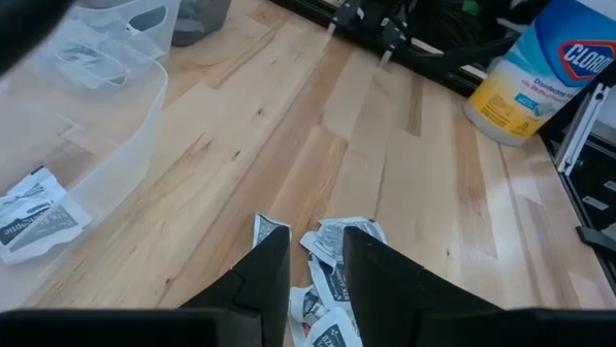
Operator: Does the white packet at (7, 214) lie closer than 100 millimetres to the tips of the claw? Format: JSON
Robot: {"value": false}
